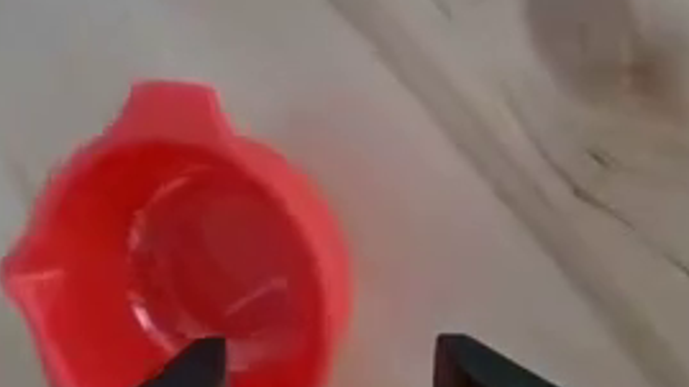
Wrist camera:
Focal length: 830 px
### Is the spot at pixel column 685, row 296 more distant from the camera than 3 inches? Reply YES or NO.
YES.

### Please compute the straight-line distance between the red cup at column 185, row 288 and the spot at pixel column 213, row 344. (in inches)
Best guess: 2.2 inches.

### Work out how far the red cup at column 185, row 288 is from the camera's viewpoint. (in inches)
Around 6.1 inches.

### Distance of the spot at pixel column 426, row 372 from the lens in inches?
Looks like 6.3 inches.

